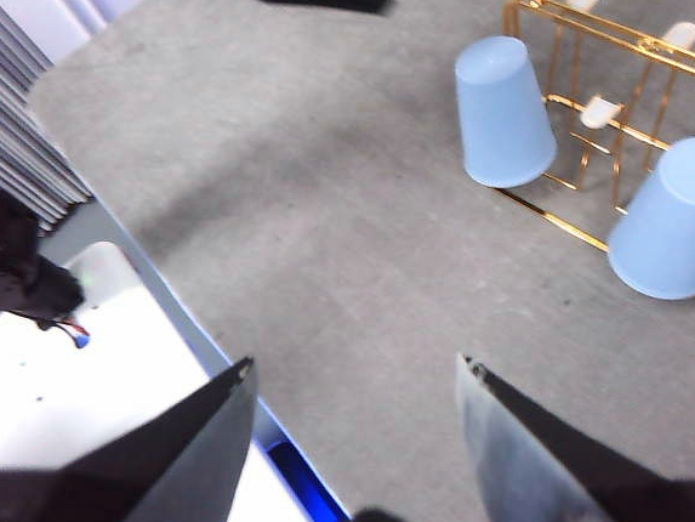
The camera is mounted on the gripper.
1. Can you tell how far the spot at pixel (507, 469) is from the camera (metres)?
0.102
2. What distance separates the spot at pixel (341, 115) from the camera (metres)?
0.636
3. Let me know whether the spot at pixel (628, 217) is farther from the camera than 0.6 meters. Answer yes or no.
no
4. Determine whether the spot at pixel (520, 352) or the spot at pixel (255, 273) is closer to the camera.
spot at pixel (520, 352)
